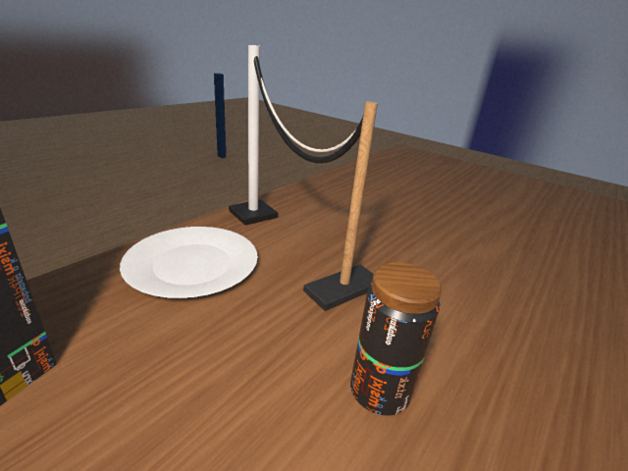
Could you check which is nearer to the camera, the jar near 393,337 or the plate near 188,262?
=> the jar
Tell me how far into the scene the surface at 212,234 sits, measured from the camera.
=> 653 mm
Checking: how far is the surface at 226,239 from my camera right now?
=> 641 mm
distance camera the surface at 366,286
=> 550 mm
which one closer to camera, the surface at 258,84 or the surface at 276,213?
=> the surface at 258,84
How far would I have to move to get from the jar near 393,337 to the surface at 40,208 in a straight line?
=> 2514 mm
From where this photo was taken, how far away is the surface at 40,208?
=> 2180 mm
I'm wondering how far the surface at 212,234 is from the plate near 188,262.
=> 84 mm
